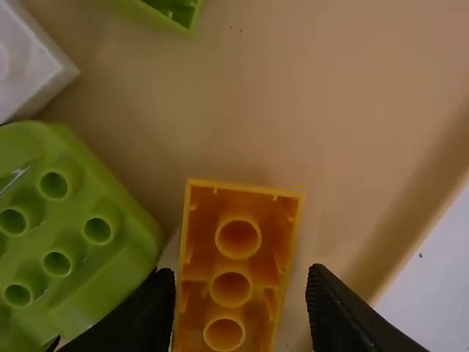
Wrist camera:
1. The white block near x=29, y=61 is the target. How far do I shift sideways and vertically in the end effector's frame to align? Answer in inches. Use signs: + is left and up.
2.3, 2.7
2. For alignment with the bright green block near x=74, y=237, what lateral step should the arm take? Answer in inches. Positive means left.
1.7
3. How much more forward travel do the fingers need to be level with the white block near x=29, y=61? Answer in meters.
0.012
